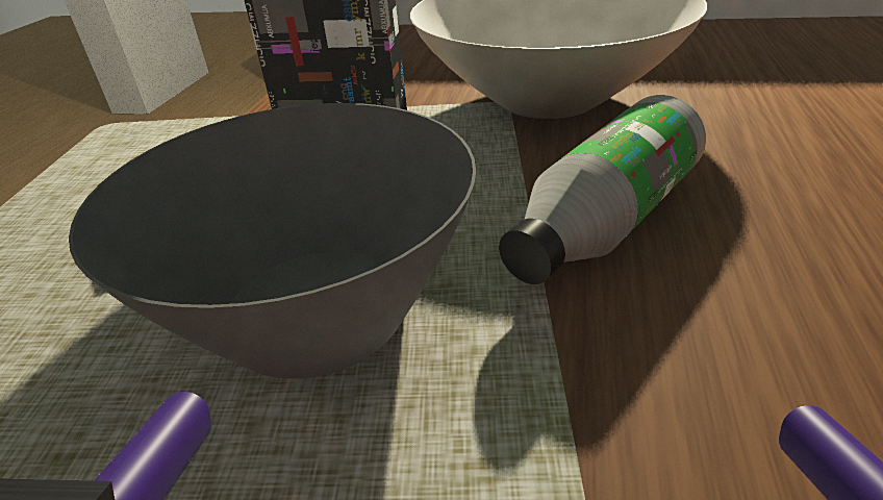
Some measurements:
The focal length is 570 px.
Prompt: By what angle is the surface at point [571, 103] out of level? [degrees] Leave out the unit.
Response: 42

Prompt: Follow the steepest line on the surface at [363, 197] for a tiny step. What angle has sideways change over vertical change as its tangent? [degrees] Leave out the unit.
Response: 28

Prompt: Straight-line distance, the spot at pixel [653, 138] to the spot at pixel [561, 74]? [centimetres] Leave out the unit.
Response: 10

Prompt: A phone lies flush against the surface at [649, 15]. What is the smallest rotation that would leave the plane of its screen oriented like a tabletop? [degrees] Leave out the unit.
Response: 51

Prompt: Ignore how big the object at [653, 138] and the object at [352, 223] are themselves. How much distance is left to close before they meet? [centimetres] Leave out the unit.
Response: 3

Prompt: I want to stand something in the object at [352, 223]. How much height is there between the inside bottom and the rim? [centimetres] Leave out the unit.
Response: 8

